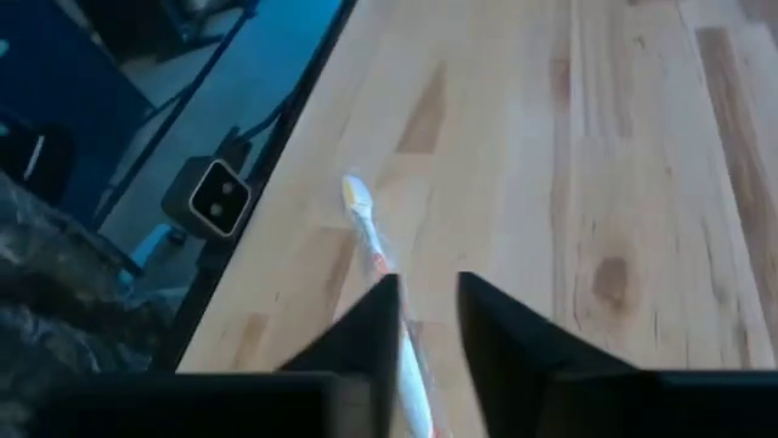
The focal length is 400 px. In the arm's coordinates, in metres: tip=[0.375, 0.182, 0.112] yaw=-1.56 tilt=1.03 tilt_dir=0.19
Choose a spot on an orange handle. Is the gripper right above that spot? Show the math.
Orange handle: at (364, 219)
Where the gripper would land: (483, 389)
Error right in the picture ≈ -0.067 m
Error up in the picture ≈ 0.114 m
Picture right, in the arm's axes = (cos(yaw), sin(yaw)) = (cos(-1.56), sin(-1.56)) = (0.011, -1.000)
Picture up, in the arm's axes = (-sin(yaw), cos(yaw)) = (1.000, 0.011)
Move = error right * picture right + error up * picture up = -0.067 * (0.011, -1.000) + 0.114 * (1.000, 0.011) = (0.113, 0.068) m
Target = tip + move = (0.375, 0.182) + (0.113, 0.068) = (0.488, 0.250) m
Distance to move = sqrt(0.113^2 + 0.068^2) = 0.132 m
Lined up (within 0.02 m)? 0.132 >= 0.02, so no
